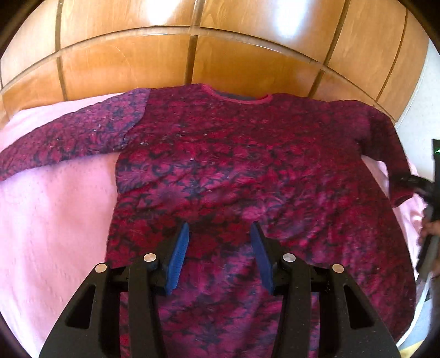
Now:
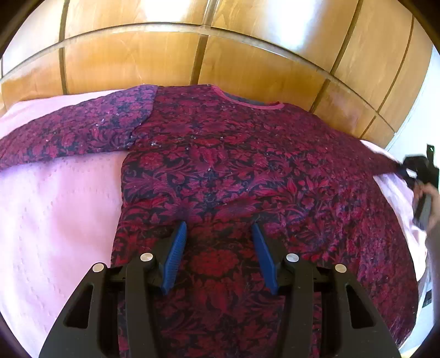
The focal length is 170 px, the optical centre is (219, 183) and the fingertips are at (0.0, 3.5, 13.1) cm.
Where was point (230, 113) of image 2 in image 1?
[217, 111]
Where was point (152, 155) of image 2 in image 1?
[140, 152]
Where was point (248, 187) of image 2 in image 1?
[229, 176]
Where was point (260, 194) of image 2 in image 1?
[241, 182]
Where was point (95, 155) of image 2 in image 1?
[95, 156]
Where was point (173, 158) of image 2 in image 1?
[158, 152]
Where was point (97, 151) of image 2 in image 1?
[96, 153]
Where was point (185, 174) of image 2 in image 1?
[169, 163]
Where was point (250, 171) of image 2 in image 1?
[231, 162]
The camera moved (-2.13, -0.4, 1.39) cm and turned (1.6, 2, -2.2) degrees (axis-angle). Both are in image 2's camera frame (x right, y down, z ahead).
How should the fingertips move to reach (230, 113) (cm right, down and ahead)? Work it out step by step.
In image 1: (217, 111)
Lens distortion: small
Without the rotation = (217, 111) rotated by (-1.6, -2, 2.2) degrees = (214, 116)
Shift in x = 214 - 230 = -16 px
Pixels from centre = 214 - 219 = -5 px
Depth = (focal length * move right - pixels from centre * move ahead) / shift = (170 * (-2.13) - (-5) * 1.39) / (-16) = (-362.1 - (-6.95)) / (-16) = -355.15 / (-16) = 22.2 cm
Right of the camera ~ 1.5 cm
Down from the camera ~ -9.6 cm
From the fingertips = (right, down, depth) - fingertips = (1.5, -9.6, 22.2) - (0.0, 3.5, 13.1) = (1.5, -13.1, 9.1) cm
Would closing now pinch that exact spot? no
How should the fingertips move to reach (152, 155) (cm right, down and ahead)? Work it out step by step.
In image 1: (140, 152)
Lens distortion: too large to triangulate
Depth ~ 13.7 cm
Right of the camera ~ -5.8 cm
Down from the camera ~ -2.4 cm
From the fingertips = (right, down, depth) - fingertips = (-5.8, -2.4, 13.7) - (0.0, 3.5, 13.1) = (-5.8, -5.9, 0.6) cm
Would closing now pinch that exact spot? no
